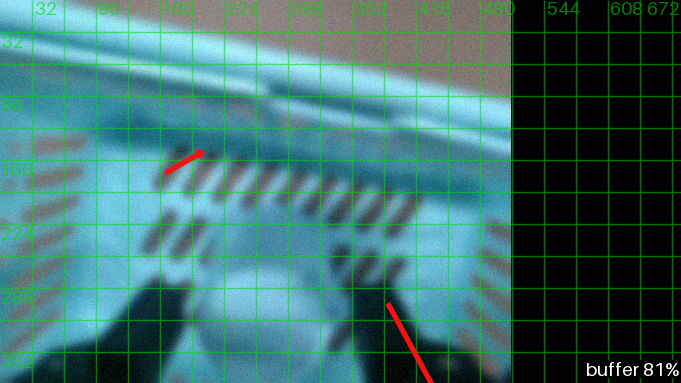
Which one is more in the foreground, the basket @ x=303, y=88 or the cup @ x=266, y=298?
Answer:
Should be the basket.
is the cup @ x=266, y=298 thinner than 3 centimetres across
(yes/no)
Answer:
No
